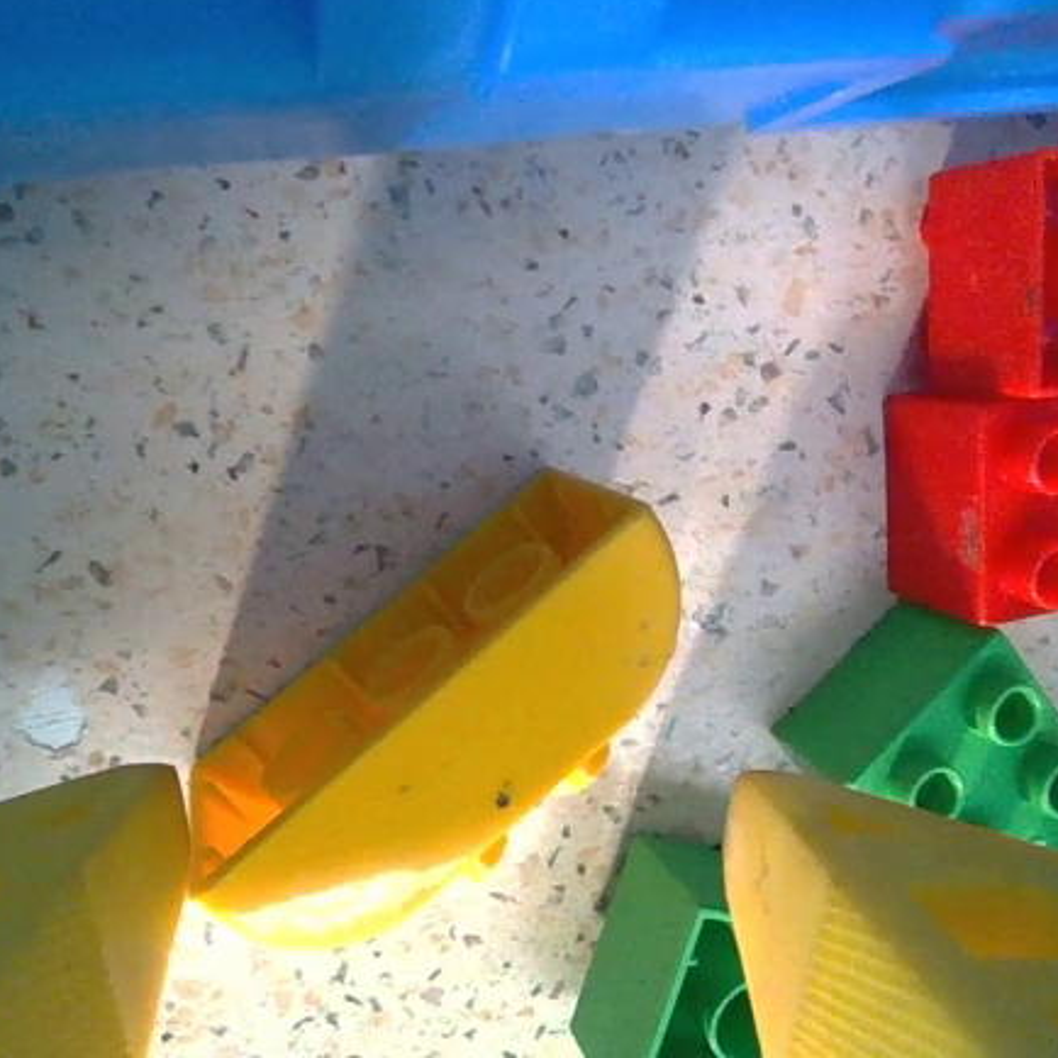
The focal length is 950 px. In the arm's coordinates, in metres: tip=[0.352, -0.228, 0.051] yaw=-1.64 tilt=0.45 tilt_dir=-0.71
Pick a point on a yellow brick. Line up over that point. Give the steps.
Yellow brick: at (454, 730)
Going straight down, the gripper lands at: (436, 791)
Offset right in the picture ~ 0.002 m
Offset up in the picture ~ 0.006 m
Picture right, in the arm's axes = (cos(yaw), sin(yaw)) = (cos(-1.64), sin(-1.64)) = (-0.069, -0.998)
Picture up, in the arm's axes = (-sin(yaw), cos(yaw)) = (0.998, -0.069)
Move = offset right * picture right + offset up * picture up = 0.002 * (-0.069, -0.998) + 0.006 * (0.998, -0.069) = (0.006, -0.002) m
Goal = tip + move = (0.352, -0.228) + (0.006, -0.002) = (0.358, -0.230) m
Length of the move = sqrt(0.006**2 + (-0.002)**2) = 0.006 m
Lined up before moving (within 0.02 m)? 0.006 < 0.02, so yes
